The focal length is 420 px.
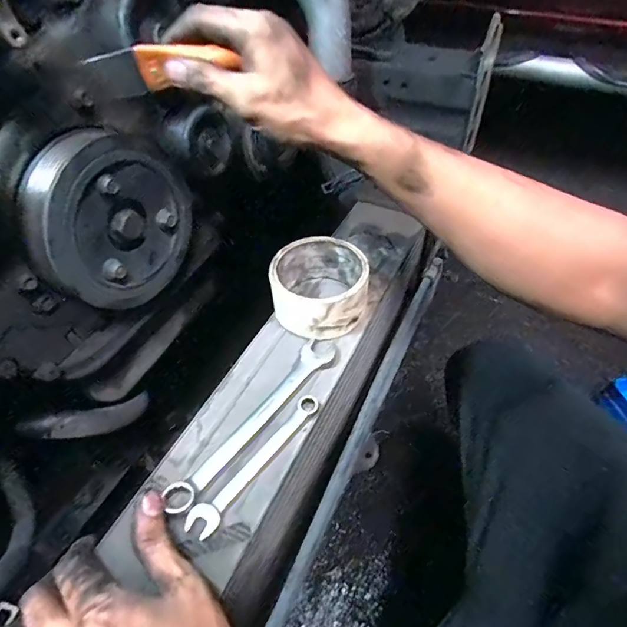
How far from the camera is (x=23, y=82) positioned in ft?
1.034

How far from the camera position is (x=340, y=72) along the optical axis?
52.8 centimetres

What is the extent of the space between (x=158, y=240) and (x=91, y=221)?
7.0 centimetres

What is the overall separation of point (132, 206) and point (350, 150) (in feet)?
0.664

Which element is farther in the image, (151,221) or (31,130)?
(151,221)

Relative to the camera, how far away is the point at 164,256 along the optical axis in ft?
1.376

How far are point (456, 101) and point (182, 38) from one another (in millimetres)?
412

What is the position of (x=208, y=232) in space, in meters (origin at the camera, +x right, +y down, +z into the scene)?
(-0.132, -0.102, 0.525)

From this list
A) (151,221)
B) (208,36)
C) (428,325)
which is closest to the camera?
(208,36)

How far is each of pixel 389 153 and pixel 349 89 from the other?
366mm

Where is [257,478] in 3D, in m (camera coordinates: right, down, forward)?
(-0.042, 0.122, 0.309)

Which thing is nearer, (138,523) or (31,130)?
(138,523)

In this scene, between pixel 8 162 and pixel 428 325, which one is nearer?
pixel 8 162

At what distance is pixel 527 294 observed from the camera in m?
0.348

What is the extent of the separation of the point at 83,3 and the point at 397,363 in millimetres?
419

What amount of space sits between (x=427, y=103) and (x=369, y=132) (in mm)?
352

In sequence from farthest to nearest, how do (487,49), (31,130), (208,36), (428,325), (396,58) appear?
(428,325)
(396,58)
(487,49)
(31,130)
(208,36)

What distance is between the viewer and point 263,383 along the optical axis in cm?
36.3

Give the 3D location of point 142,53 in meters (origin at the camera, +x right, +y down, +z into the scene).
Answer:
(-0.122, -0.185, 0.298)

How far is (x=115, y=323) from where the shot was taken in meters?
0.429

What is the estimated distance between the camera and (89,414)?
476mm

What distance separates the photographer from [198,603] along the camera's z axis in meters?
0.234

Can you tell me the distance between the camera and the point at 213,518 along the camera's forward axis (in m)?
0.285
